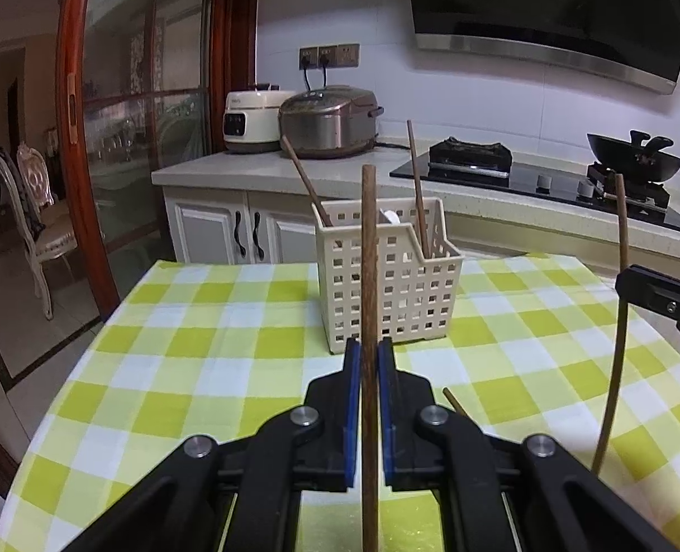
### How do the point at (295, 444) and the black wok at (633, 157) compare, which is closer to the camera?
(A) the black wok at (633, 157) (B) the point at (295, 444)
B

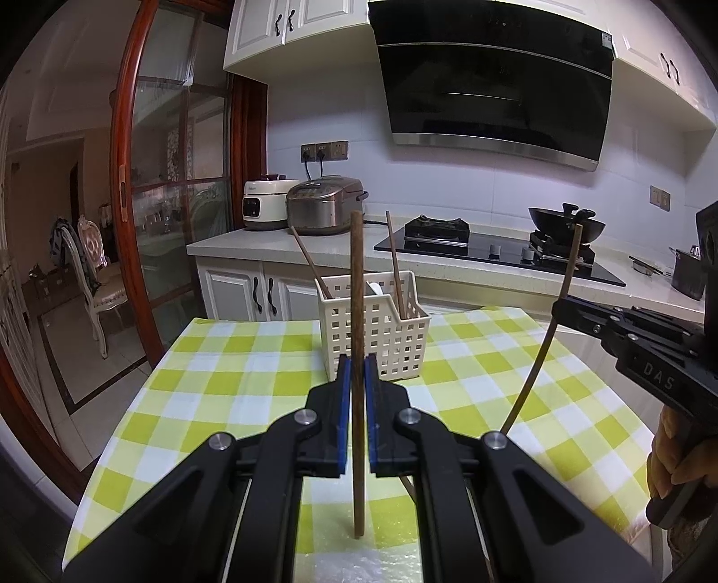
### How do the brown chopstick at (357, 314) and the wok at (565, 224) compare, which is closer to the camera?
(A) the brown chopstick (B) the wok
A

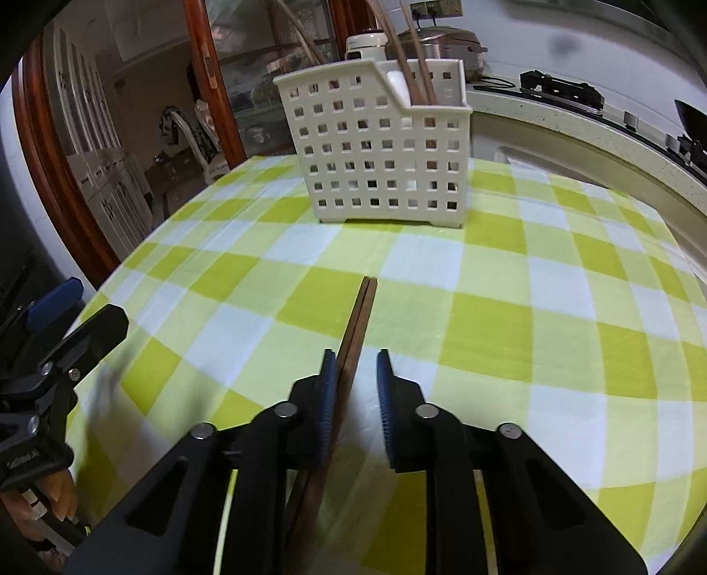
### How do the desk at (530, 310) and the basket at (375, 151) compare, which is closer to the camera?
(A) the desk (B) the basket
A

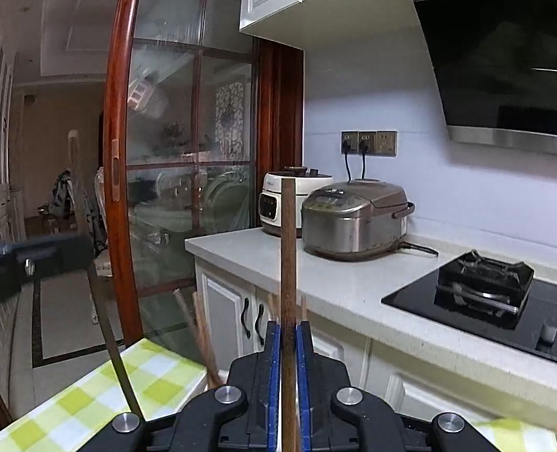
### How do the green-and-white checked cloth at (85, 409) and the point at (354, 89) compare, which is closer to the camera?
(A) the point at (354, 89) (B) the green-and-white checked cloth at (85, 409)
B

